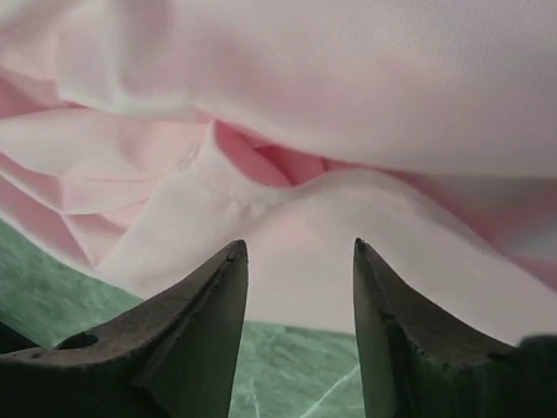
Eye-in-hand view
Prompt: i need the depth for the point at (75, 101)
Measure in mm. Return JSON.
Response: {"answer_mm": 213}

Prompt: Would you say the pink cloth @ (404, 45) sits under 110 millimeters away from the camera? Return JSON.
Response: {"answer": false}

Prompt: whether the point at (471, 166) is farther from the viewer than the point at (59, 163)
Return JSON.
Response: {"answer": false}

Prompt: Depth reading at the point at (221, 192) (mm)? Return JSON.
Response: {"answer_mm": 189}

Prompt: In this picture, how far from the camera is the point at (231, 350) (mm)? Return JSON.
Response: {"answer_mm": 126}

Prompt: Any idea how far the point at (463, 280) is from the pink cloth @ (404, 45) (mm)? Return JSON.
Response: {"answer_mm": 88}

